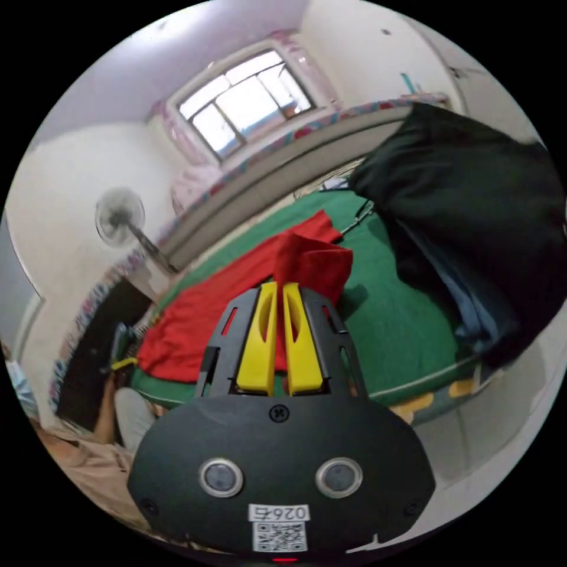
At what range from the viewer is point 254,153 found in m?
1.075

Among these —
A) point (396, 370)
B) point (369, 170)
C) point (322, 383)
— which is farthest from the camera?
point (369, 170)

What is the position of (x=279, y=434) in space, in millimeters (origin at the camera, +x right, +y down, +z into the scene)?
(-2, 44, 38)

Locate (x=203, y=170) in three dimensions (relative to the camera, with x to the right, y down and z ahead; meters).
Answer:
(-1.409, -2.014, 2.240)

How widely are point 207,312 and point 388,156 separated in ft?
2.056

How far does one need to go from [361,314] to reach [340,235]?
0.220m

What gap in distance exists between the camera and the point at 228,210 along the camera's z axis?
1426 millimetres

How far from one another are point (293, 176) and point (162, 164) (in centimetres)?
298.1

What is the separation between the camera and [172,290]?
1076 mm

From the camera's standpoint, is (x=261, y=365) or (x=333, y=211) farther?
(x=333, y=211)

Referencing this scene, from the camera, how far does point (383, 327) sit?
0.218m

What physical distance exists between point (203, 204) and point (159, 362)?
4.626 ft

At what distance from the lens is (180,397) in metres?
0.338

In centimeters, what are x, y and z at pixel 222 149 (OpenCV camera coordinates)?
(-130.1, -285.9, 258.6)

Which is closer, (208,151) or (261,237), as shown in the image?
(261,237)

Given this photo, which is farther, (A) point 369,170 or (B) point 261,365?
(A) point 369,170

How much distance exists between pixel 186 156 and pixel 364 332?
4.019m

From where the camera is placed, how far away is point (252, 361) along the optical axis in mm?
68

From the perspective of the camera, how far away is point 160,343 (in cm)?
57.1

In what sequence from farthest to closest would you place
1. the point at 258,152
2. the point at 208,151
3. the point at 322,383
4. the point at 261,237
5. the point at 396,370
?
1. the point at 208,151
2. the point at 258,152
3. the point at 261,237
4. the point at 396,370
5. the point at 322,383

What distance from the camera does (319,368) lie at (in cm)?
6.6

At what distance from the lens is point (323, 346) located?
74 mm

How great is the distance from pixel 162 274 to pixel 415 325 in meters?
2.291
